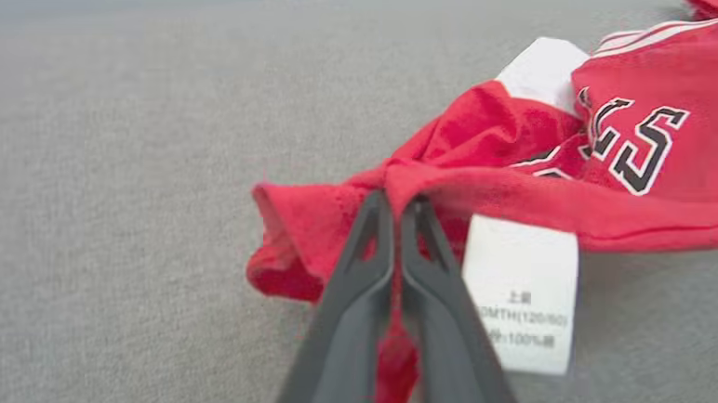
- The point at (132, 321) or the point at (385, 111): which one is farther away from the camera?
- the point at (385, 111)
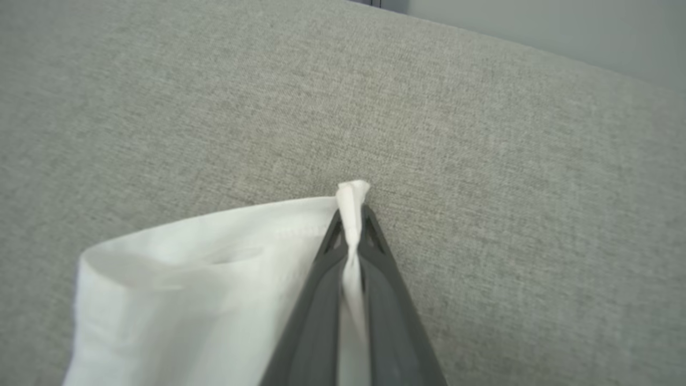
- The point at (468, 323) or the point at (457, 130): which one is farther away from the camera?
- the point at (457, 130)
